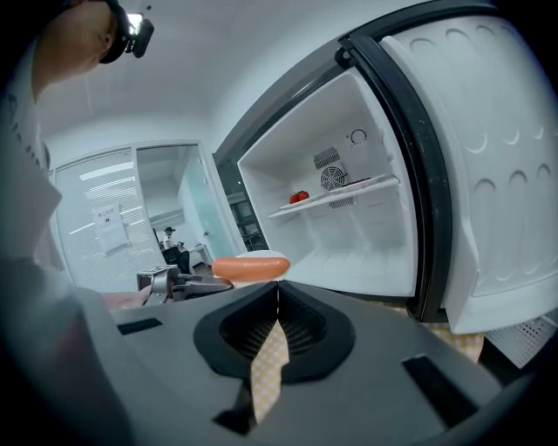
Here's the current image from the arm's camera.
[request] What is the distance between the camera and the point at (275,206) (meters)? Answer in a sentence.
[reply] The depth is 0.44 metres.
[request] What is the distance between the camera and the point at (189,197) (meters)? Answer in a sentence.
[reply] The depth is 2.25 metres.
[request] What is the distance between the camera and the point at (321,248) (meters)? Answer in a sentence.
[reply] The depth is 0.50 metres.
